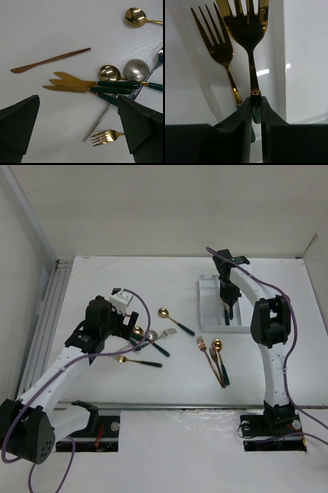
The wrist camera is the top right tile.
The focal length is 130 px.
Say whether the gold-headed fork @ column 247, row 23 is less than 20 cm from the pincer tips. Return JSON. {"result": true}
